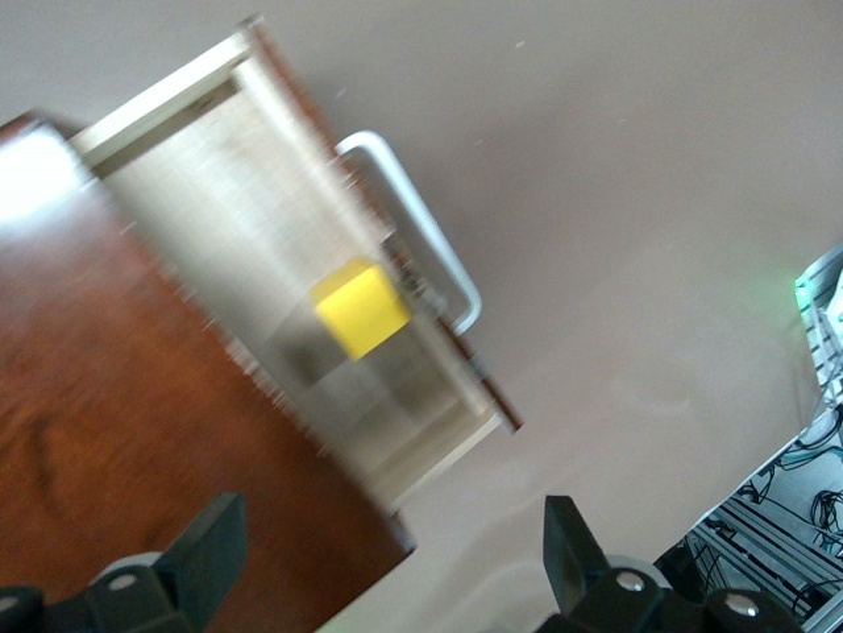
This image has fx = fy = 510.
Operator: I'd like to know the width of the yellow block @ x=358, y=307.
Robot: My estimate is 2.1 inches.
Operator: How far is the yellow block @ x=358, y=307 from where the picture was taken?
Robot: About 14.0 inches from the camera.
